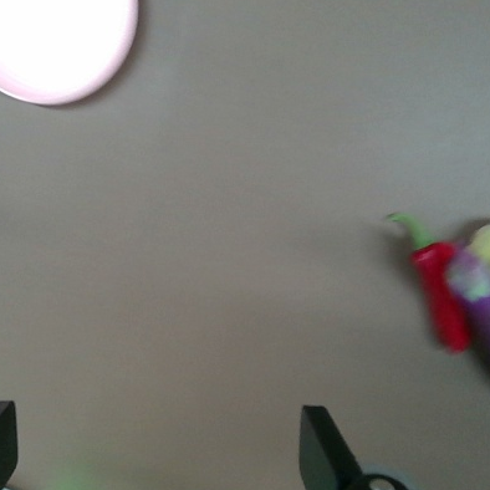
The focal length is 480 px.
claw alignment to the red chili at (x=432, y=254)	right: 269 millimeters, up: 27 millimeters
the red chili at (x=432, y=254) distance along gripper axis	351 millimeters
the purple eggplant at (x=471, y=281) left or right of hand	right
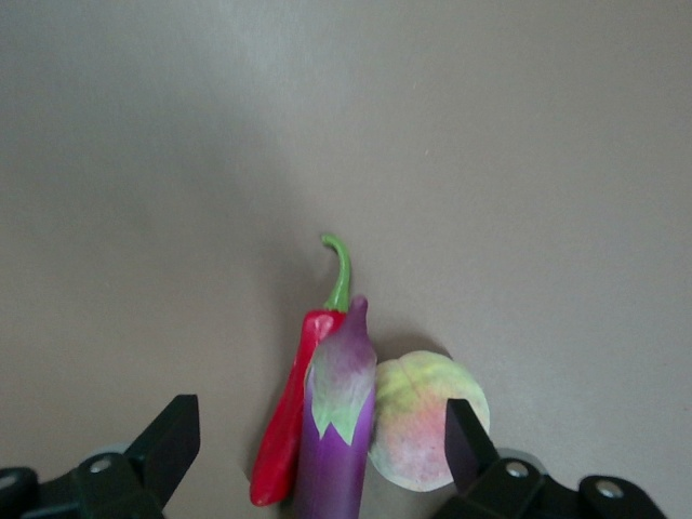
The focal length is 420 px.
claw alignment to the purple eggplant	right: 6 millimeters, up: 6 millimeters
the pinkish-green peach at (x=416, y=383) distance along gripper axis	56 millimeters
the pinkish-green peach left or right of hand	right
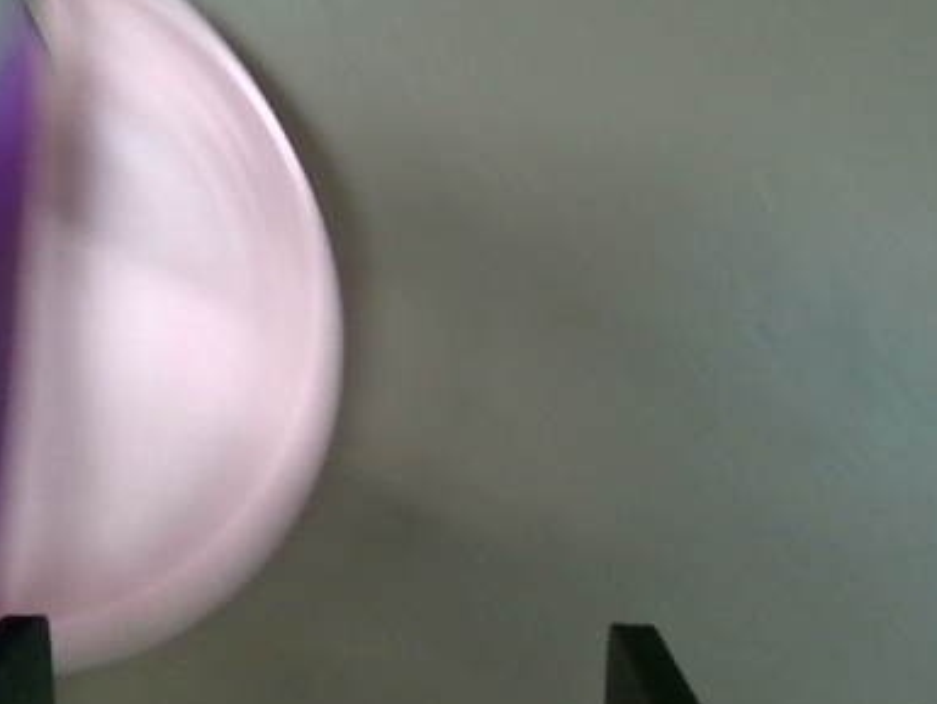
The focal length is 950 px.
claw alignment to the pink plate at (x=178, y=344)	left: 48 millimeters, up: 47 millimeters
the pink plate distance along gripper axis	101 millimeters
